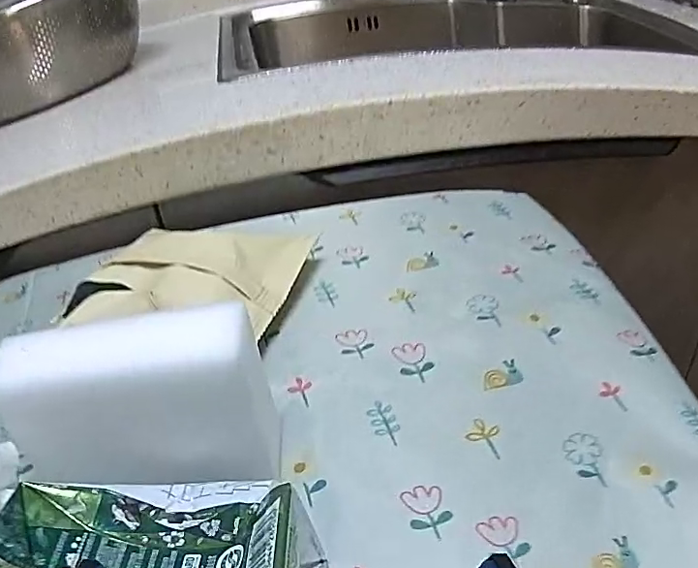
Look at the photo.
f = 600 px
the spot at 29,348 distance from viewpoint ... 19.4 centimetres
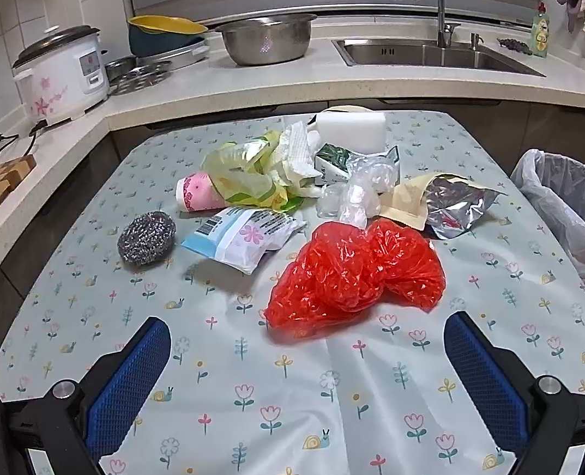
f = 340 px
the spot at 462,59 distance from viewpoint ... 93.9 centimetres
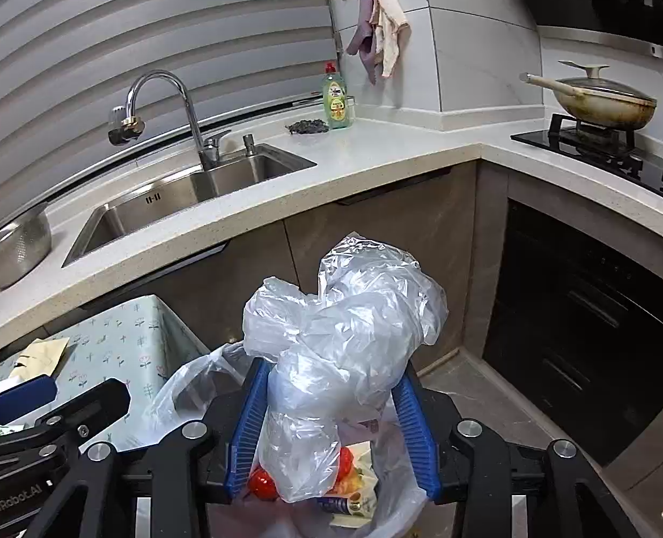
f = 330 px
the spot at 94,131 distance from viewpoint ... 79.3 centimetres
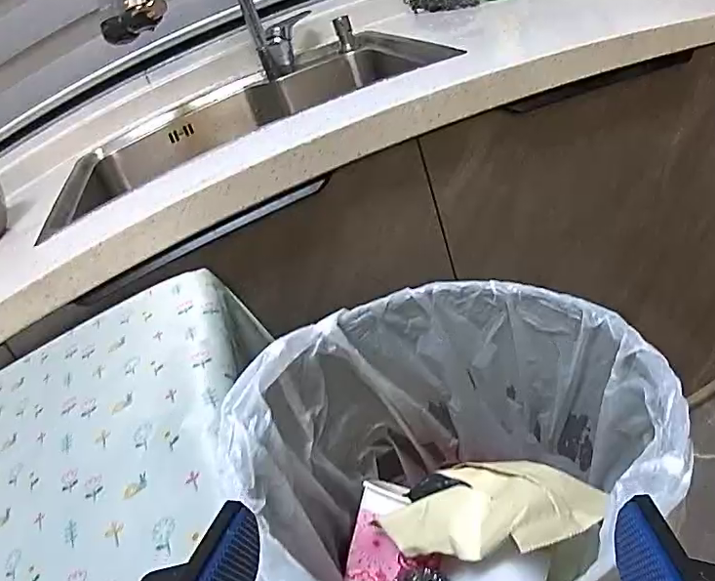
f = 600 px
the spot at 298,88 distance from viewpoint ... 100.8 centimetres
